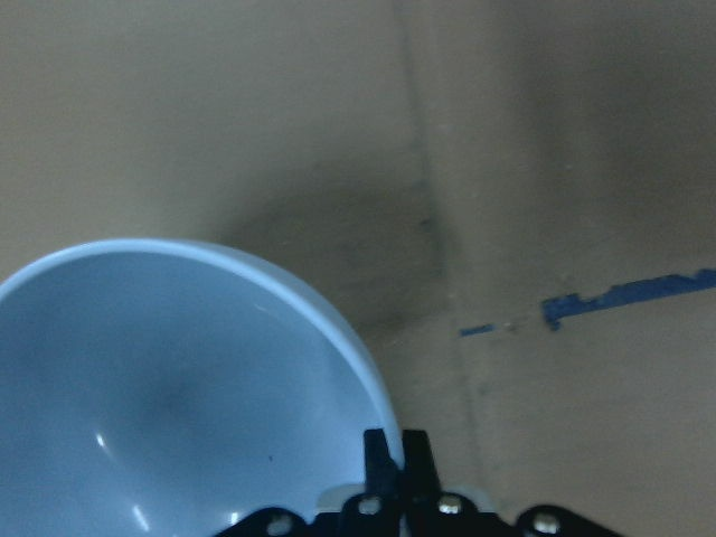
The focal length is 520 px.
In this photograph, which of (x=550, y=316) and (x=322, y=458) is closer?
(x=322, y=458)

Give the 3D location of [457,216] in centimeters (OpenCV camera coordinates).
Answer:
(4.5, -2.5, 24.9)

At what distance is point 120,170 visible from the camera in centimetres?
25.0

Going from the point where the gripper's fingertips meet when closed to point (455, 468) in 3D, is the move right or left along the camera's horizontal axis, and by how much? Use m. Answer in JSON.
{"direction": "right", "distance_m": 0.034}

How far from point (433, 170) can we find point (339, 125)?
50 mm

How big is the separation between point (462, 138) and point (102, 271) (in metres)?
0.167

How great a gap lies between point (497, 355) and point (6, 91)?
0.270 meters

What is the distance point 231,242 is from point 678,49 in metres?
0.233

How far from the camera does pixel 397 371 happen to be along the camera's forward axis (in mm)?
253

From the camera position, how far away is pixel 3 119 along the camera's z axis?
0.819 ft

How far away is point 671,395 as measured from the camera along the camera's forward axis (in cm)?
25.3

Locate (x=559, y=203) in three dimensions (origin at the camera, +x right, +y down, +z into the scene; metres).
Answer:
(0.094, -0.031, 0.248)

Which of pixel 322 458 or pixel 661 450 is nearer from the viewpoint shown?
pixel 322 458

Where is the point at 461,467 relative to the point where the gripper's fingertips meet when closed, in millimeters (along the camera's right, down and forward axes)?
(37, 40, 96)

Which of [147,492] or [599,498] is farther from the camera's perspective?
[599,498]

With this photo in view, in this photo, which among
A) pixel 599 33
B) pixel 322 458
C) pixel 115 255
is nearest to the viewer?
pixel 115 255

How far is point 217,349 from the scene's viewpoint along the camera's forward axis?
0.614ft

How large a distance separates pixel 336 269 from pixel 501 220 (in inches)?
3.26

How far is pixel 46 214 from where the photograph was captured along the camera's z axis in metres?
0.252

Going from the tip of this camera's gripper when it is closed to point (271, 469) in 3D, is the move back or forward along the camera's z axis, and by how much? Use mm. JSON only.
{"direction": "forward", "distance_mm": 26}

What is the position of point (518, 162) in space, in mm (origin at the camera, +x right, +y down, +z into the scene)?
(74, -50, 247)

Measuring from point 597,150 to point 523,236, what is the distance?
5.4cm

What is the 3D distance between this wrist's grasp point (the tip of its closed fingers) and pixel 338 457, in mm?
28

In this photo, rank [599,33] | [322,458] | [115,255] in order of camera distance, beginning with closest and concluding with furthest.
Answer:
1. [115,255]
2. [322,458]
3. [599,33]

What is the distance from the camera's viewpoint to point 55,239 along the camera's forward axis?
0.253m

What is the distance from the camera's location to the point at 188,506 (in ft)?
0.593

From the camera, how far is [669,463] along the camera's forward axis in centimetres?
25.6
